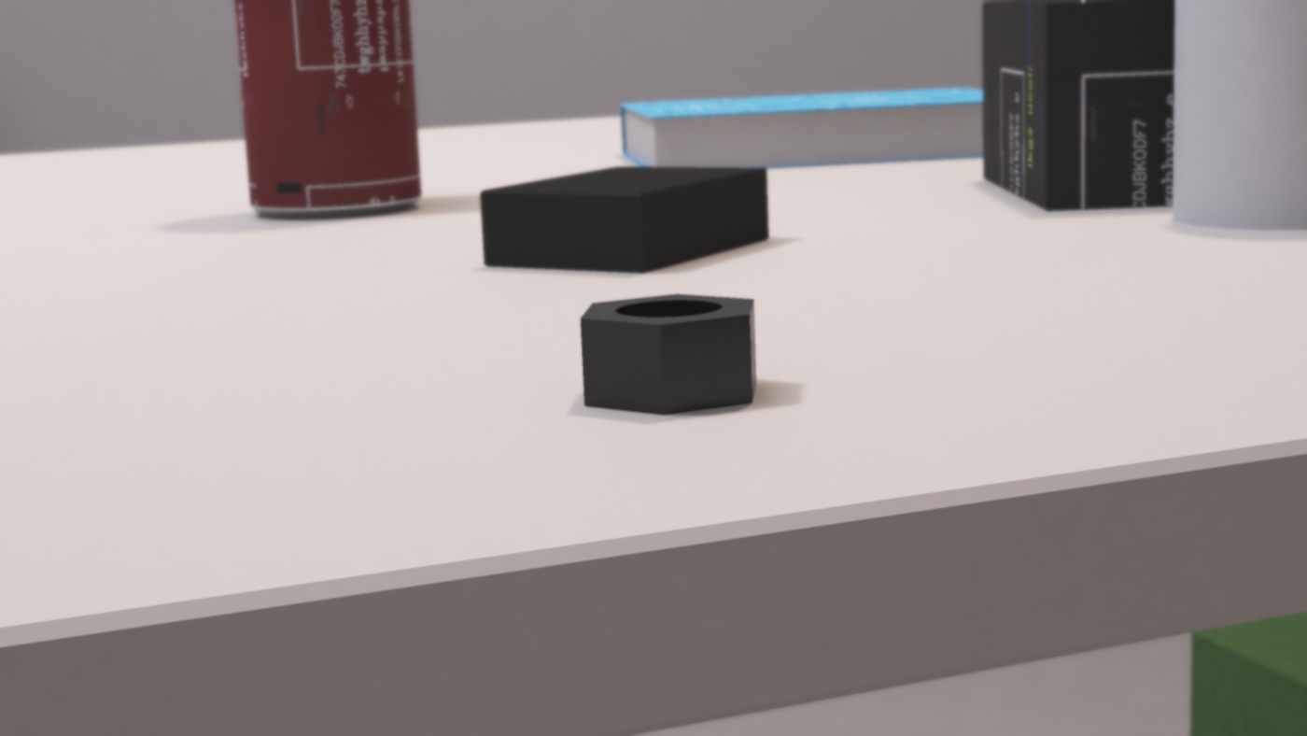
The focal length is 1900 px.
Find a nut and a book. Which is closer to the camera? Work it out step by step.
Nut: pixel (668, 353), depth: about 34.9 cm
Book: pixel (806, 130), depth: about 84.9 cm
Comparison: 34.9 < 84.9
Closer to the camera: nut
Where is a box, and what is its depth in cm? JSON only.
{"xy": [624, 218], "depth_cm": 53.4}
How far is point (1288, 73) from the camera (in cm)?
56.4
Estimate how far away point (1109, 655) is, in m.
2.604
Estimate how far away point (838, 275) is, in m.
0.518
